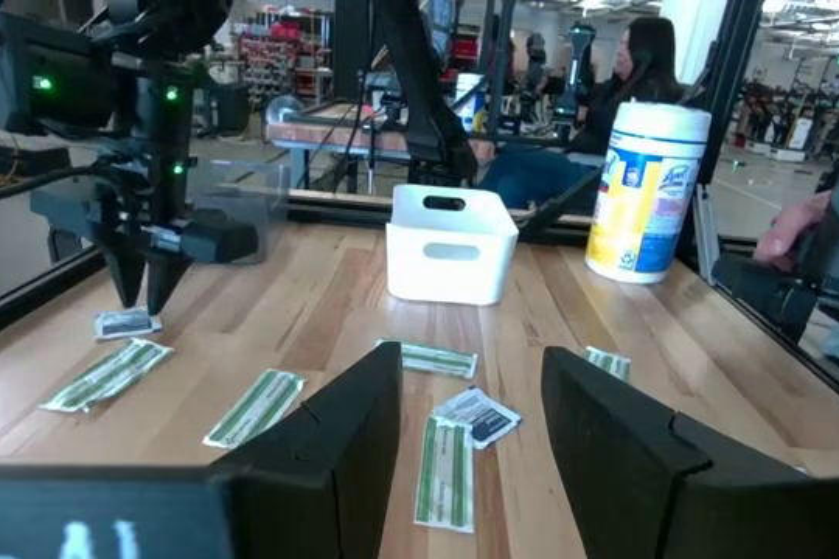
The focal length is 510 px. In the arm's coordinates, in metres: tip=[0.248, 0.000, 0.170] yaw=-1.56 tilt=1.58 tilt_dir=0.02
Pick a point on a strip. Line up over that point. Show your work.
Strip: at (255, 412)
Spot straight below the gripper: below the image
Error right in the image: about -0.128 m
Error up in the image: about 0.209 m
Image right, in the arm's axes = (cos(yaw), sin(yaw)) = (cos(-1.56), sin(-1.56)) = (0.011, -1.000)
Image up, in the arm's axes = (-sin(yaw), cos(yaw)) = (1.000, 0.011)
Move = error right * image right + error up * image up = -0.128 * (0.011, -1.000) + 0.209 * (1.000, 0.011) = (0.208, 0.130) m
Goal = tip + move = (0.248, 0.000) + (0.208, 0.130) = (0.456, 0.130) m
Length of the move = sqrt(0.208^2 + 0.130^2) = 0.245 m
Lined up already (within 0.02 m)? 0.245 >= 0.02, so no
